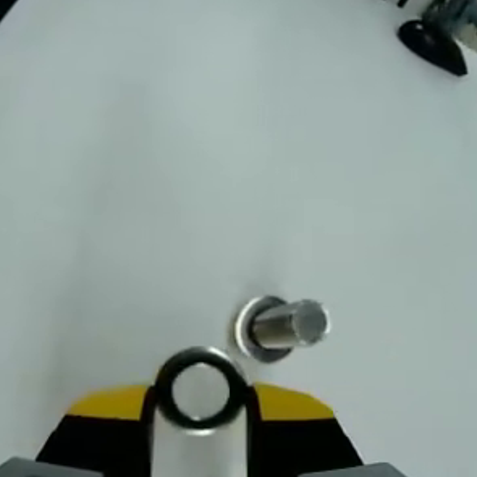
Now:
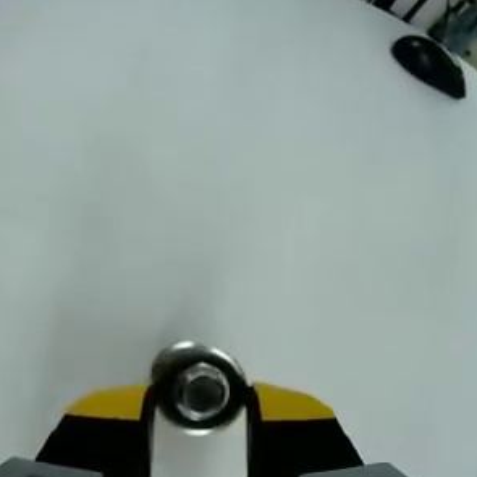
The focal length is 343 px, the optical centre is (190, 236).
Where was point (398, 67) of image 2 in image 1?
[404, 49]
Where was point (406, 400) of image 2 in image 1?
[453, 353]
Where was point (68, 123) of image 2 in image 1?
[112, 108]
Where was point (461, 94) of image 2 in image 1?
[463, 72]
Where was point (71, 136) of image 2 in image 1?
[117, 120]
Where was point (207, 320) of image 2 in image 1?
[270, 285]
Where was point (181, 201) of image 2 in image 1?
[232, 174]
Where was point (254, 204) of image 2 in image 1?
[299, 174]
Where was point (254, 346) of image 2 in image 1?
[316, 307]
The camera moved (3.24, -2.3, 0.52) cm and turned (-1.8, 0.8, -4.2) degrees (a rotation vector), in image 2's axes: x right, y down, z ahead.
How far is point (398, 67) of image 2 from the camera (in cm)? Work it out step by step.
In image 1: (404, 49)
Lens distortion: too large to triangulate
Estimated depth ≈ 28.3 cm
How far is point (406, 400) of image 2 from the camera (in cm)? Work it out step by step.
In image 1: (453, 353)
Lens distortion: too large to triangulate
Estimated depth ≈ 19.4 cm
